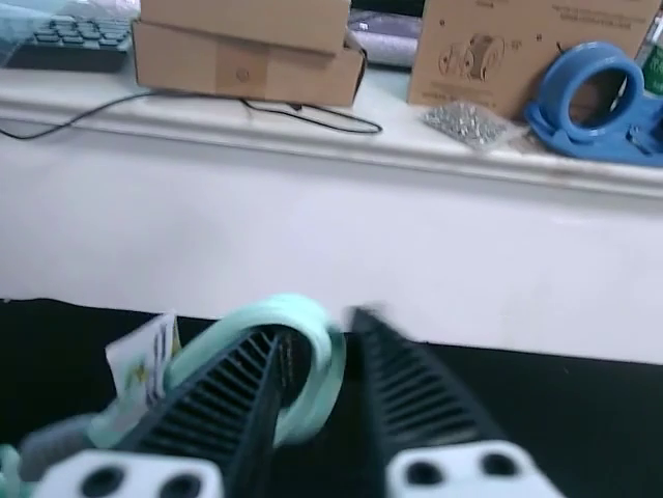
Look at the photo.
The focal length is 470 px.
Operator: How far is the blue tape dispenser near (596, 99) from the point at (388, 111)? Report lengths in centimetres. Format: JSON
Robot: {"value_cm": 18.8}
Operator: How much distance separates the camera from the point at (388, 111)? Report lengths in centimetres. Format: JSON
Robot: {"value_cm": 44.3}
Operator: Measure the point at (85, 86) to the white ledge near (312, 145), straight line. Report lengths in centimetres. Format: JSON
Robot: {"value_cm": 19.9}
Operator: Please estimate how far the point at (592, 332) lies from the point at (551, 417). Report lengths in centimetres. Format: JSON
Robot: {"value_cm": 13.0}
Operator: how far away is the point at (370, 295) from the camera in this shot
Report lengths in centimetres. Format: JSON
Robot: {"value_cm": 54.7}
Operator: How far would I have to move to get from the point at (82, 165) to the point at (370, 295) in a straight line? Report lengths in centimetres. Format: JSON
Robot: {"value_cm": 32.5}
